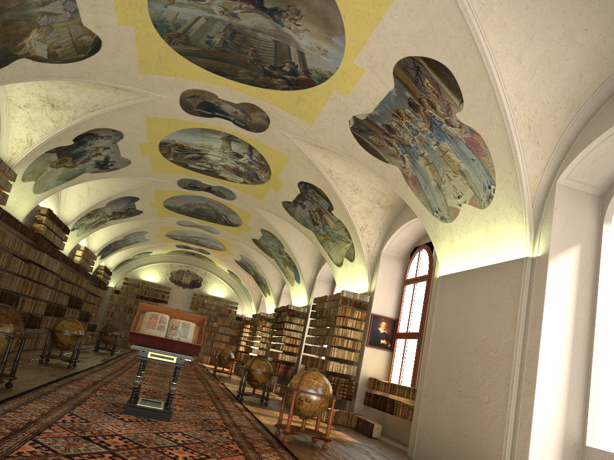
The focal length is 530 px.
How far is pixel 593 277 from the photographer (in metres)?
8.82

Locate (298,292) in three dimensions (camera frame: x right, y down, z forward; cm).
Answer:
(-39, 250, 2558)

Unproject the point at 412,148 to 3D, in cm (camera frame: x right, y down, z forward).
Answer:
(223, -195, 1129)

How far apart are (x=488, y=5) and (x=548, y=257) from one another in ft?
13.2

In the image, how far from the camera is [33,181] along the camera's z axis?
16.2m

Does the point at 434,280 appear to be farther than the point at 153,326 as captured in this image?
Yes

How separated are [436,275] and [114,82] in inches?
350

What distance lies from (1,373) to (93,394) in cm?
229

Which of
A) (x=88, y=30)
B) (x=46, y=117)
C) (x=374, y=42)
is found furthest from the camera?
(x=46, y=117)

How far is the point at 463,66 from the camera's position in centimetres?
859

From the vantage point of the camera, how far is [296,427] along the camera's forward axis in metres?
10.6

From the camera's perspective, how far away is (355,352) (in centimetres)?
1623

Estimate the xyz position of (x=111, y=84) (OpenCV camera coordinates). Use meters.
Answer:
(-4.68, -3.74, 12.70)

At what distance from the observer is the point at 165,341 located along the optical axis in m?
9.34

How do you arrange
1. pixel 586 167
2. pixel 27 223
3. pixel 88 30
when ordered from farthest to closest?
pixel 27 223 > pixel 88 30 > pixel 586 167

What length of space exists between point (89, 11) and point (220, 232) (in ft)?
64.5

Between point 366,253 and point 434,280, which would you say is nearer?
point 434,280

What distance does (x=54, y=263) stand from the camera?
20615 mm

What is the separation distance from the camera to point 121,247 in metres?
32.7

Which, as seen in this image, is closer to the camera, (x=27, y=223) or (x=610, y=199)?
(x=610, y=199)

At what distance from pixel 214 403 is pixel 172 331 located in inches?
192

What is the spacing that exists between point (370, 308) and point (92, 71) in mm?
9913

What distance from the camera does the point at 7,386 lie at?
9.56 meters
